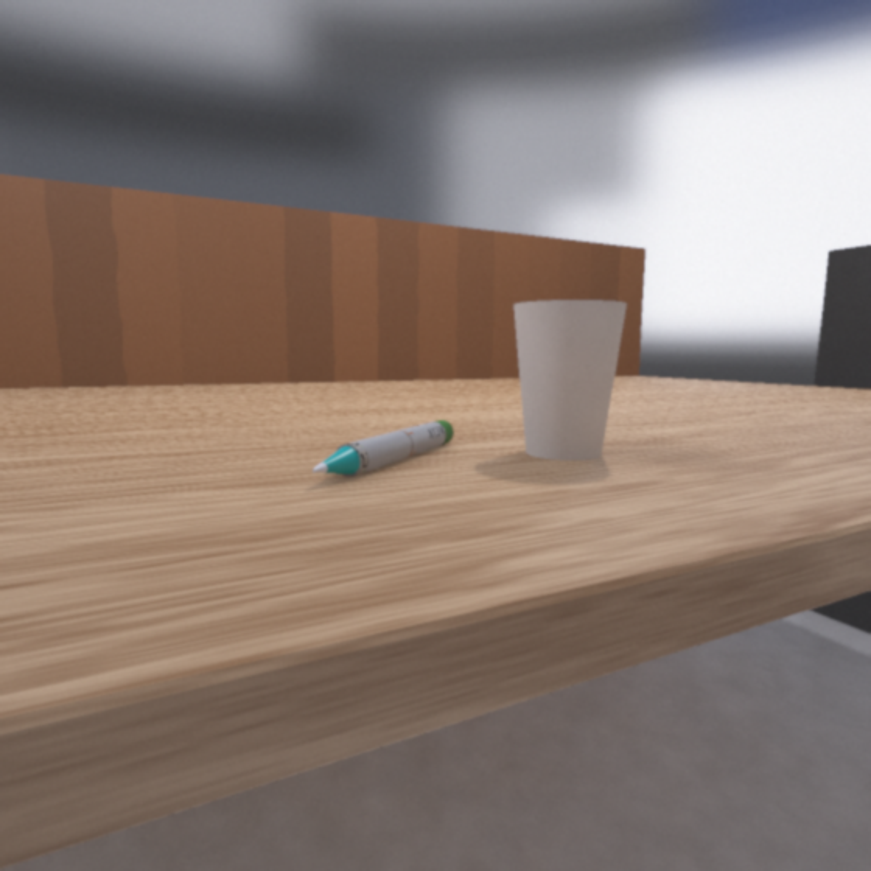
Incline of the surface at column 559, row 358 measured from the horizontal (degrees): 84
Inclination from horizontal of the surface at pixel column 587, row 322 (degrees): 84
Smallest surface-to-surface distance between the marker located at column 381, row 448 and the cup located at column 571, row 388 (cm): 5.1
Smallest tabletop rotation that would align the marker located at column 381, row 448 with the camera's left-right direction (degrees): 65
